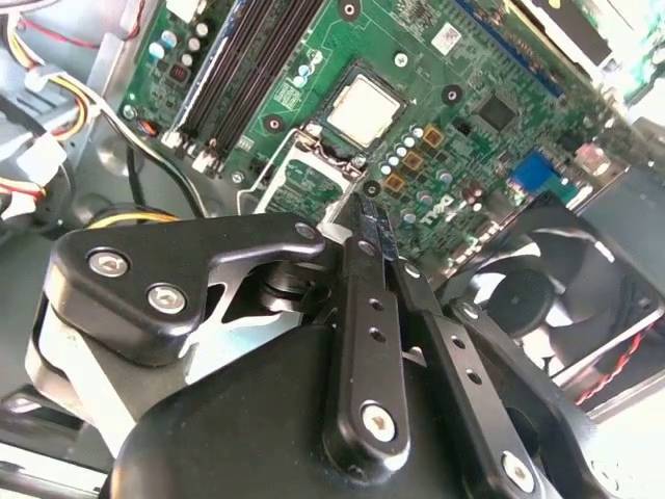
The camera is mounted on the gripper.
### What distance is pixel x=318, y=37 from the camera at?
0.222 meters

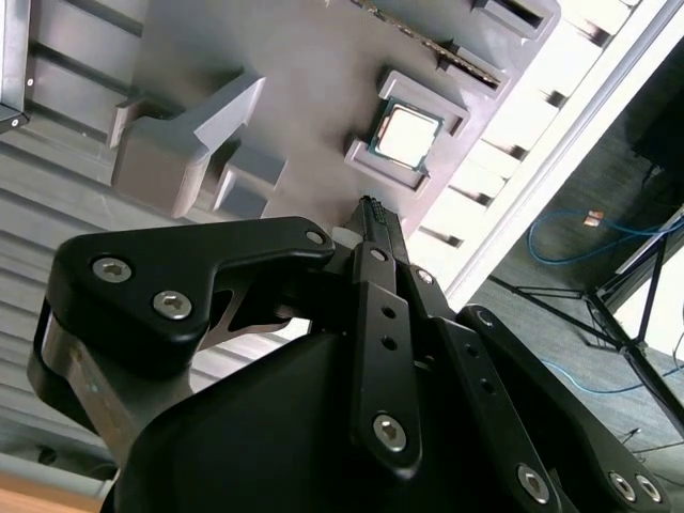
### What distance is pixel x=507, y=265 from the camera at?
1.353 meters

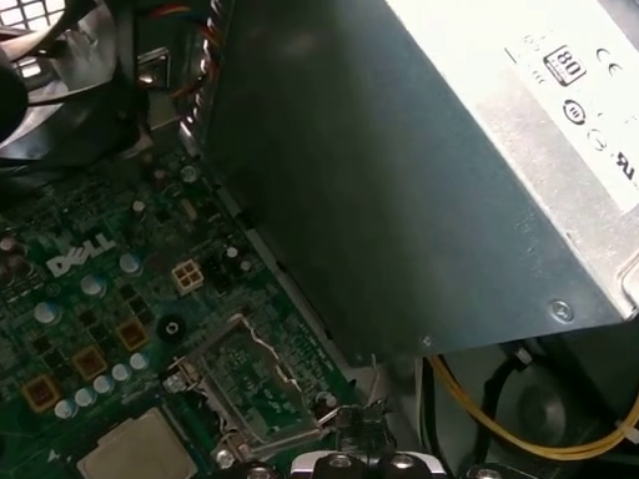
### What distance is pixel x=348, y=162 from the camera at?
0.151 meters

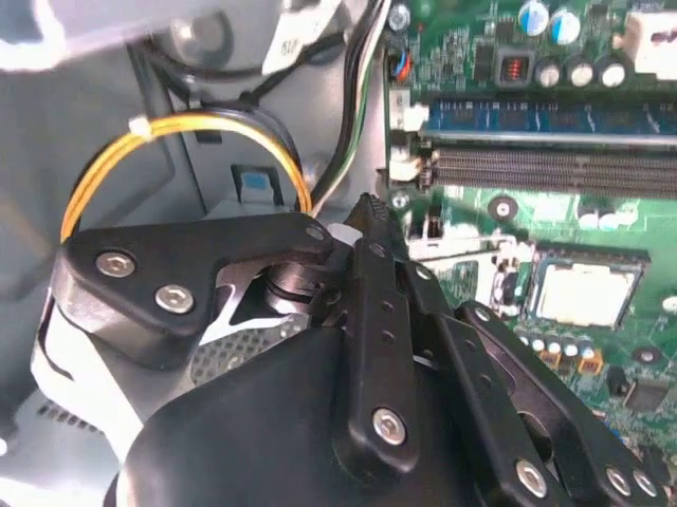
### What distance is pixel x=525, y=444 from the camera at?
0.073 meters

